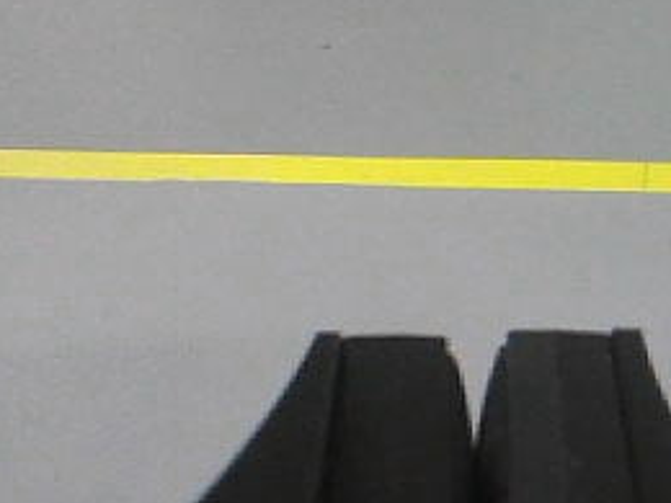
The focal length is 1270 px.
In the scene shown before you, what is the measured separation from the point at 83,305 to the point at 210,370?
186 millimetres

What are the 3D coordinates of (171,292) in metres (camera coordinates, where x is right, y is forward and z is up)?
(-0.173, 1.414, -0.042)

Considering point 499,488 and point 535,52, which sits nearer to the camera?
point 499,488

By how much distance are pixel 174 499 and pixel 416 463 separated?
3.677ft

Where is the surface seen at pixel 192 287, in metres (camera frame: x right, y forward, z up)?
(-0.152, 1.416, -0.037)

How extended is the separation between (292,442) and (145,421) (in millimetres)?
1197

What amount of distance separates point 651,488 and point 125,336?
4.252ft

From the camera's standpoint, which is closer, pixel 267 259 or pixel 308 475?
pixel 308 475

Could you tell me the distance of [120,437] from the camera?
1.278m

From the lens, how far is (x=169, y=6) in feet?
6.126

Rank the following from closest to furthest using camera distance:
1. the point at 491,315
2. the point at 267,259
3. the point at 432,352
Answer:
the point at 432,352
the point at 491,315
the point at 267,259

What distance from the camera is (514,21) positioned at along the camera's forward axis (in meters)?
1.699

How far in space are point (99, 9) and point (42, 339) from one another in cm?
67.2

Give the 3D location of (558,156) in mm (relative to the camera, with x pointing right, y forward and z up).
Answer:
(261, 1477, 110)

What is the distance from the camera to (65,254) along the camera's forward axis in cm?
149.2

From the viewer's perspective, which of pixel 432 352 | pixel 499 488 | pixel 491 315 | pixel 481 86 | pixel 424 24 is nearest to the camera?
pixel 499 488

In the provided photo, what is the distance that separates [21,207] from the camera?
1.567 metres

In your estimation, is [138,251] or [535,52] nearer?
[138,251]

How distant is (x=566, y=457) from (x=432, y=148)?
143.2cm

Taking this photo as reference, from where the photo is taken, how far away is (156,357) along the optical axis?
1348mm

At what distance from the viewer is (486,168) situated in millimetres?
1483

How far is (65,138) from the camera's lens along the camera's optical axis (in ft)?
5.450

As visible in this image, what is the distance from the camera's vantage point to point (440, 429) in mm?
116
